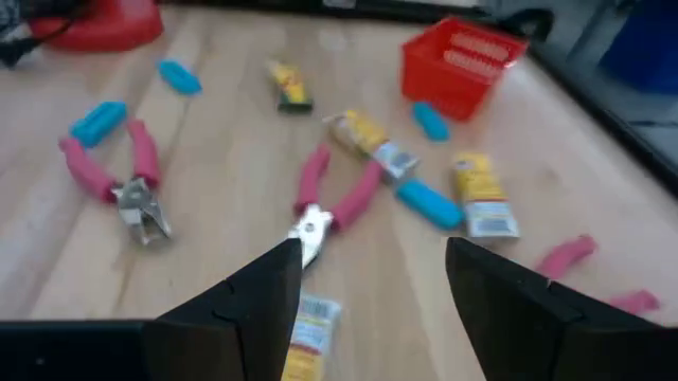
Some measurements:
Going straight from the point at (640, 332) to the packet at (307, 339) covers 17.1 cm.
Measured from the camera, the packet at (307, 339) is 19.2 cm away.
The photo places the point at (291, 94) at a depth of 35.7 cm.
Depth-wise, of the point at (639, 65) and the point at (322, 128), the nearer is the point at (322, 128).
The point at (640, 332) lies at roughly 4.5 cm from the camera.
The point at (598, 28) is farther from the camera than the point at (385, 140) by 226.9 cm.
The direct distance between the point at (598, 28) and the point at (291, 94) works out to 321.1 cm.
The camera depth at the point at (657, 37) is 231.4 cm.
